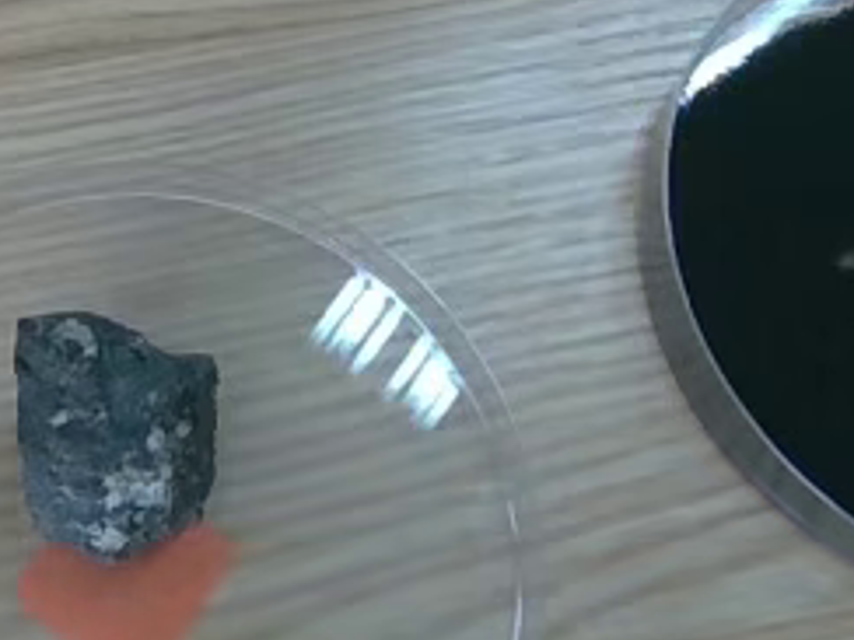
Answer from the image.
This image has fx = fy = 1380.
**Question:** Looking at the rock at [113, 410], how wide is it?
**Answer:** 21 mm wide.

**Question:** Estimate the distance between the camera and the rock at [113, 410].
**Answer:** 149 mm, roughly.

